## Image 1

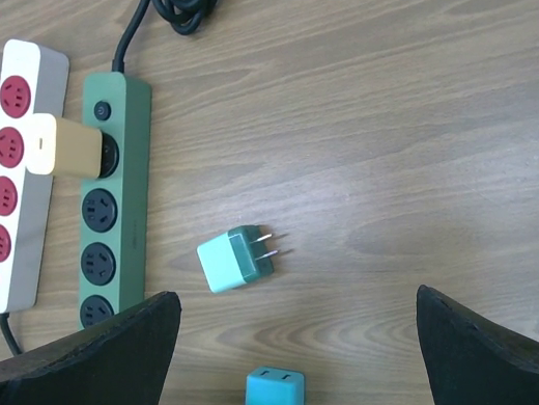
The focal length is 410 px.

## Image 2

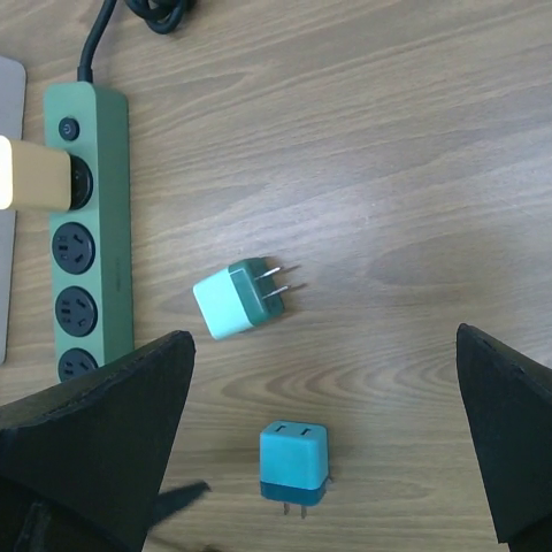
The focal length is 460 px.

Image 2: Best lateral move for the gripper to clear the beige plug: right.
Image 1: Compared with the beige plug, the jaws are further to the right in the image.
